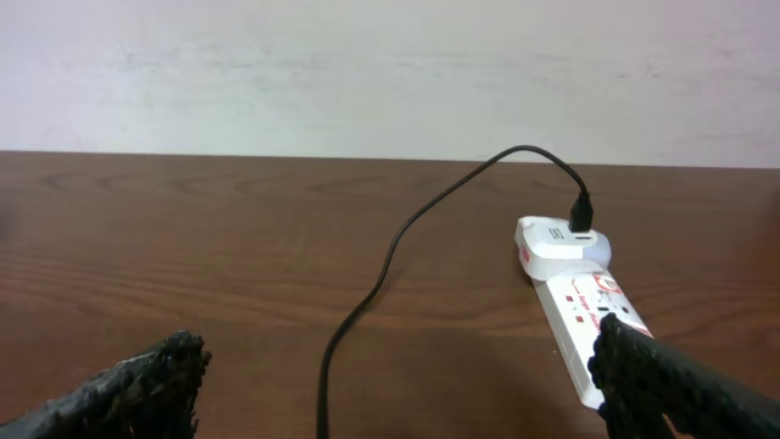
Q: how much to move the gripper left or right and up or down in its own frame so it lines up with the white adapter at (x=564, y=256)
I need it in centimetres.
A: Right: 14.6 centimetres and down: 9.3 centimetres
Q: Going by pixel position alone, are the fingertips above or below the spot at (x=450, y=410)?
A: Above
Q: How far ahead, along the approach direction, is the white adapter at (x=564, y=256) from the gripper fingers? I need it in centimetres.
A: About 21.1 centimetres
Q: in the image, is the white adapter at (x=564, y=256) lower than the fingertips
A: No
